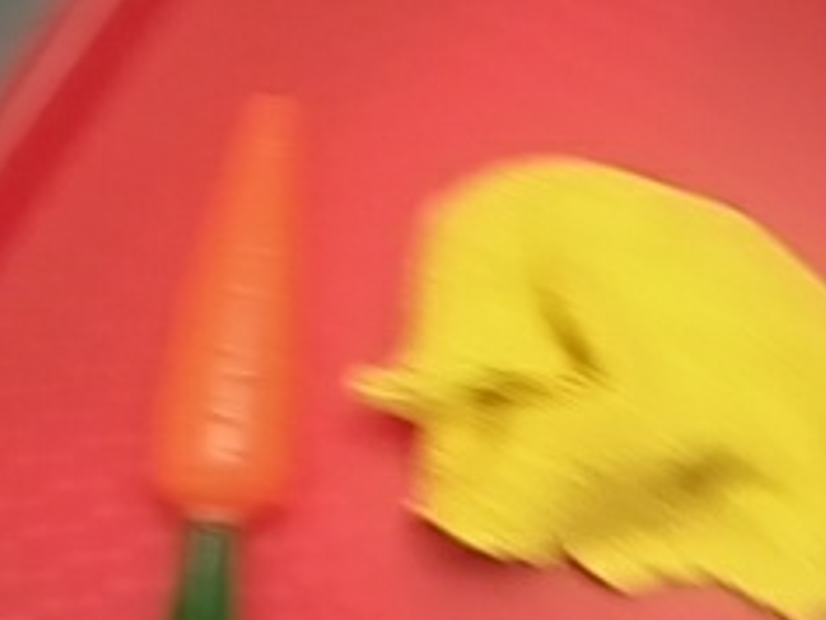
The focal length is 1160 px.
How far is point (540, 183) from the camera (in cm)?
25.2
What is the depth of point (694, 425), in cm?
23.5
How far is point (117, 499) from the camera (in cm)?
24.6
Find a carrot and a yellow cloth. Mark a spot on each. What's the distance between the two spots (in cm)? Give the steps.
Carrot: at (225, 380), depth: about 24.0 cm
Yellow cloth: at (645, 401), depth: about 23.5 cm
Offset across the image: about 8.6 cm
Depth offset = 24.0 - 23.5 = 0.5 cm
Distance = sqrt(offset across the image^2 + depth offset^2) = sqrt(8.6^2 + 0.5^2) = 8.6 cm
